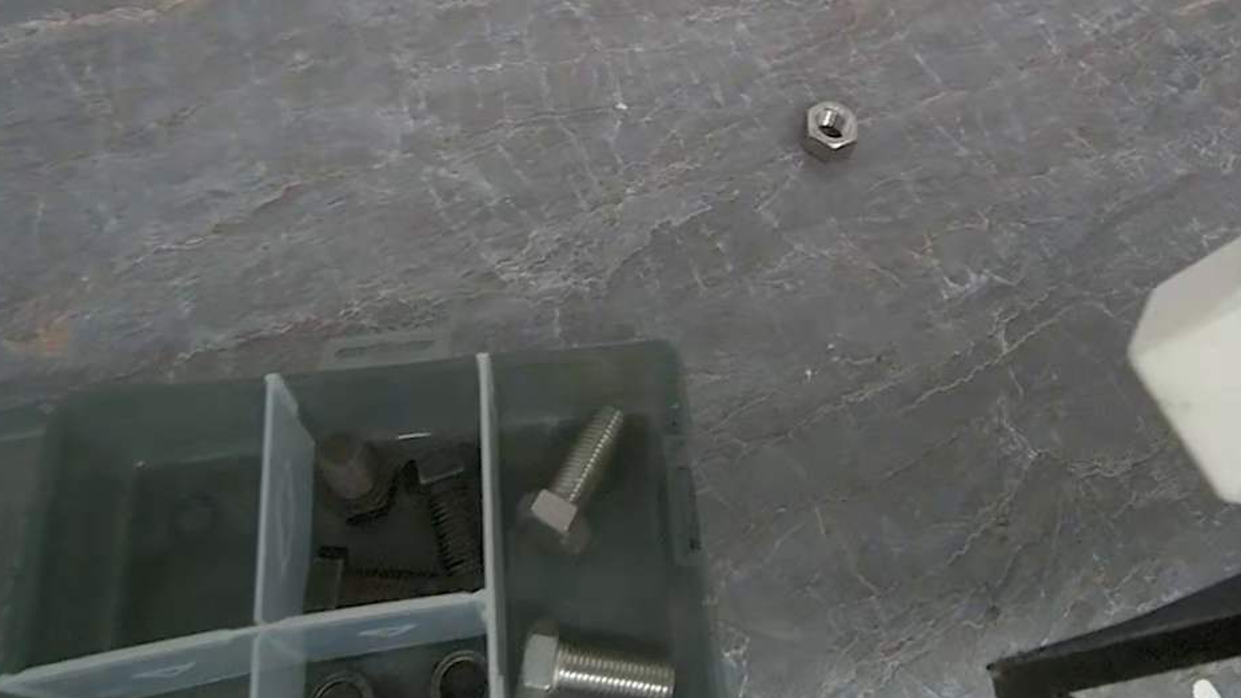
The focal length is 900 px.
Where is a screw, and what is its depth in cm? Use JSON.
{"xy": [554, 513], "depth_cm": 30.1}
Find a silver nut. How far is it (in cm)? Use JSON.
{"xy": [830, 130], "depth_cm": 42.5}
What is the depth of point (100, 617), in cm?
28.9
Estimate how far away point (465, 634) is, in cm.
29.3
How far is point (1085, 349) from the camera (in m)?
0.39
